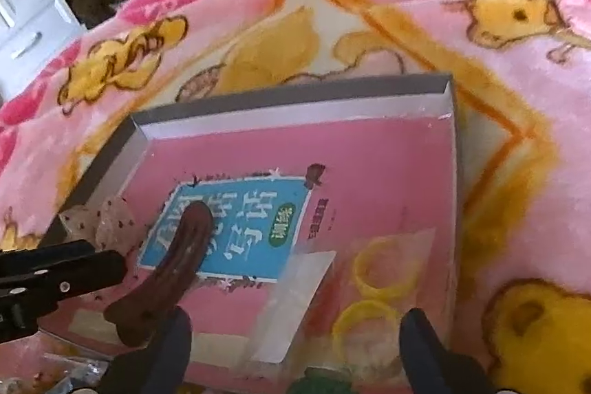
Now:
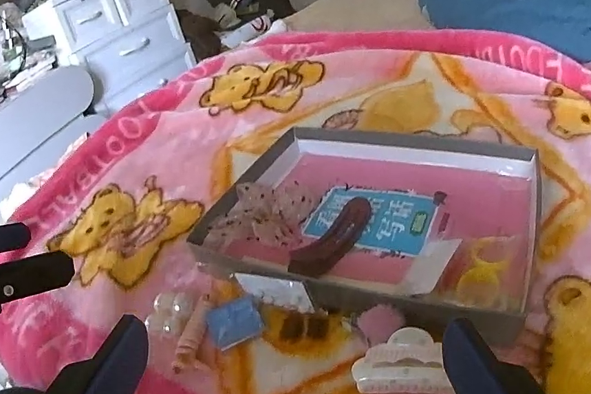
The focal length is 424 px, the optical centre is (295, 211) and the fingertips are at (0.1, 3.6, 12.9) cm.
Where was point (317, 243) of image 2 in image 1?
[149, 280]
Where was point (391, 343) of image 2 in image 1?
out of view
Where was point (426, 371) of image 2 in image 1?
out of view
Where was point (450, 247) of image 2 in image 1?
[320, 267]
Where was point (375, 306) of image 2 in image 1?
out of view
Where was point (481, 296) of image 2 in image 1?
[371, 342]
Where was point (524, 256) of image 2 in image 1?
[441, 261]
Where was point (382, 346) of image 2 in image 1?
out of view
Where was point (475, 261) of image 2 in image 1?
[358, 288]
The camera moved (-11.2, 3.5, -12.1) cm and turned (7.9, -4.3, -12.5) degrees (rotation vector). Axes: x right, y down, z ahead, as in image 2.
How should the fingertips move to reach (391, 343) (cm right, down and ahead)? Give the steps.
Same point in image 1: out of view, so can't triangulate
Depth ≈ 27.4 cm
Right of the camera ≈ 6.6 cm
Down from the camera ≈ 9.0 cm
From the fingertips = (right, down, depth) - fingertips = (6.6, 9.0, 27.4) - (0.1, 3.6, 12.9) = (6.5, 5.4, 14.5) cm
If I closed now, would that point be between the fingertips? no
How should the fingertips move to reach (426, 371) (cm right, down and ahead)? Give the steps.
Same point in image 1: out of view, so can't triangulate
Depth ≈ 25.1 cm
Right of the camera ≈ 8.5 cm
Down from the camera ≈ 10.4 cm
From the fingertips = (right, down, depth) - fingertips = (8.5, 10.4, 25.1) - (0.1, 3.6, 12.9) = (8.4, 6.8, 12.2) cm
If I closed now, would that point be between the fingertips? no
